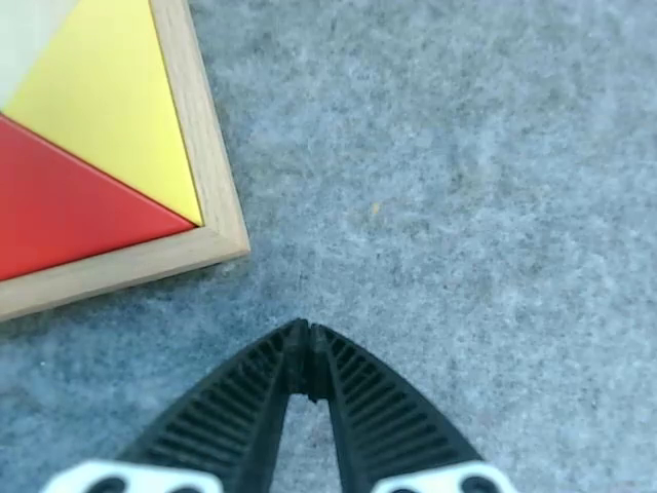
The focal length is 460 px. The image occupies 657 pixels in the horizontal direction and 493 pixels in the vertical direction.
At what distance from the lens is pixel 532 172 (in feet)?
0.473

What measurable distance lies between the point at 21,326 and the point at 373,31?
0.460 feet

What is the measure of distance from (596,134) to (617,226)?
1.17 inches

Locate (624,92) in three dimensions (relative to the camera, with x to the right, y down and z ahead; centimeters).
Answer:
(9.1, -4.9, 14.8)

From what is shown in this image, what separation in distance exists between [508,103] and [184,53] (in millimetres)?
101

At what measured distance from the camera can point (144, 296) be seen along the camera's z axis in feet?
0.451

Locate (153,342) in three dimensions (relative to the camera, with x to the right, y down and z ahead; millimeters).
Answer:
(-55, 28, 136)

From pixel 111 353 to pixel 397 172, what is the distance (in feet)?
0.330

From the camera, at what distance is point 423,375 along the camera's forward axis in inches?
5.36

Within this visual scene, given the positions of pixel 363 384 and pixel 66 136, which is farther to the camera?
pixel 66 136

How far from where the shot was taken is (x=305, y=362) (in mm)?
116

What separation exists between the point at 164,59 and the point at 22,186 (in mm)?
55

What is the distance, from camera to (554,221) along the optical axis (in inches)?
5.59

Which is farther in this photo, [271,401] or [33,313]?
[33,313]

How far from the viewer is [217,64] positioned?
0.148m

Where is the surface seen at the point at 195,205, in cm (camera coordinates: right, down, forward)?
(-4.1, -1.2, 13.2)

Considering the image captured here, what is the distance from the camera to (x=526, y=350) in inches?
5.40

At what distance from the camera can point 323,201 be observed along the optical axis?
0.142 m

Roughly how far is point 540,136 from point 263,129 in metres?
0.087

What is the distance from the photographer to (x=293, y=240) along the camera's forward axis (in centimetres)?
14.0

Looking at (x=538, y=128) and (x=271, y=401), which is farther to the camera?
(x=538, y=128)
